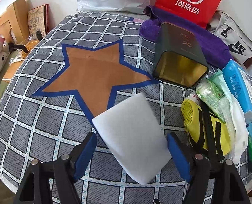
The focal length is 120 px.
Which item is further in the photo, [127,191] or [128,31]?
[128,31]

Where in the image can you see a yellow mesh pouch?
(195, 121)

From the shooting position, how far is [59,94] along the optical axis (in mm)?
144

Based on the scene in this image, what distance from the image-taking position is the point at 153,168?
10.0 centimetres

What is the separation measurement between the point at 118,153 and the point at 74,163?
44mm

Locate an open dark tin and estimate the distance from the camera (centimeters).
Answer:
(180, 58), 13.6 centimeters

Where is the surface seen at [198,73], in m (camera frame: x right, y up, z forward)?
(0.112, 0.045, 0.149)

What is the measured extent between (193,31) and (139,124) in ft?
1.413

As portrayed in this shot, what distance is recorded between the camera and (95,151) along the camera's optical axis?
0.121 meters

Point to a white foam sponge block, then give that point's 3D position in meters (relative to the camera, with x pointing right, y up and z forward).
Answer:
(131, 134), at (0.005, -0.031, 0.105)

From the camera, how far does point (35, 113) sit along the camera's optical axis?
0.124 meters

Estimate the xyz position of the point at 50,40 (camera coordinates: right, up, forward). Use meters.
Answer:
(-0.174, 0.140, 0.192)

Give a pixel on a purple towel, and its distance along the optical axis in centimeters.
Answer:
[213,43], 31.7 centimeters

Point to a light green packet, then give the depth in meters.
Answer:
[211, 93], 0.138 meters

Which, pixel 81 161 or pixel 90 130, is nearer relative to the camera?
pixel 81 161

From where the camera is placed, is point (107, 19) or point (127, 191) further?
point (107, 19)

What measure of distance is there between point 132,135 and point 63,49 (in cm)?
20.1

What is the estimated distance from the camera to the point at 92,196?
0.094 m

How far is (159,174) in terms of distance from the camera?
4.59 inches

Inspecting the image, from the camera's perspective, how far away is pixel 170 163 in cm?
12.4

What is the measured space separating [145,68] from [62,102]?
139 millimetres

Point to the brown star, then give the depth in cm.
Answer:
(94, 75), 16.6 cm

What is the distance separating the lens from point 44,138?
114 millimetres
